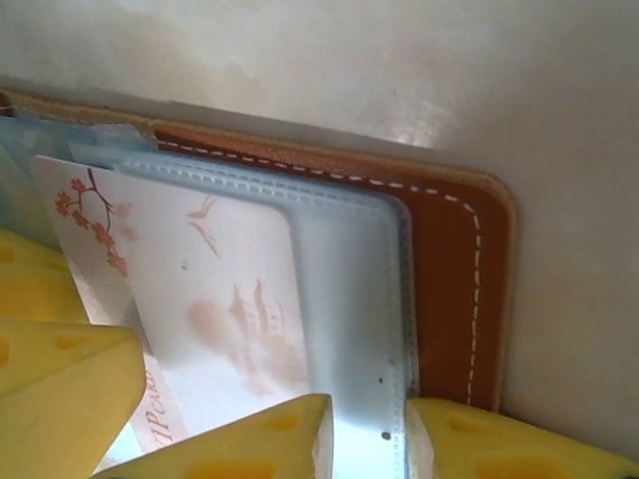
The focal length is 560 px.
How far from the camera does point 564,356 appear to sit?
7.5 cm

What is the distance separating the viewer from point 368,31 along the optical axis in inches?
2.59

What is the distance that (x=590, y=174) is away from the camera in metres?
0.06

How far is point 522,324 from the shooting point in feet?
0.25

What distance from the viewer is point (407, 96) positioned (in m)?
0.07

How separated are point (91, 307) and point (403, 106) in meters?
0.09

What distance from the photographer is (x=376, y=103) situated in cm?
7.1

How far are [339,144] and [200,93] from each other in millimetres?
26

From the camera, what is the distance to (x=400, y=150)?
0.237 ft

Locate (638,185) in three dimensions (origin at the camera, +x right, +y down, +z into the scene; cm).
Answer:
(3.5, -0.6, 5.7)

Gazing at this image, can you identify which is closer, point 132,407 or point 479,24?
point 479,24

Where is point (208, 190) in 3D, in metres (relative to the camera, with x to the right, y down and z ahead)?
(-0.017, -0.008, 0.089)

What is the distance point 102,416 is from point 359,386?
48 millimetres

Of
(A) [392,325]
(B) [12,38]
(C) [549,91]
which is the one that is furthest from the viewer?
(B) [12,38]

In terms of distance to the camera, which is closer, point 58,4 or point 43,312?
point 58,4

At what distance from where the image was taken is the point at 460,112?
0.07 meters

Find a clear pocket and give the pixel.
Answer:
(359, 290)

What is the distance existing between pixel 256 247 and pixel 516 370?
4.4 centimetres
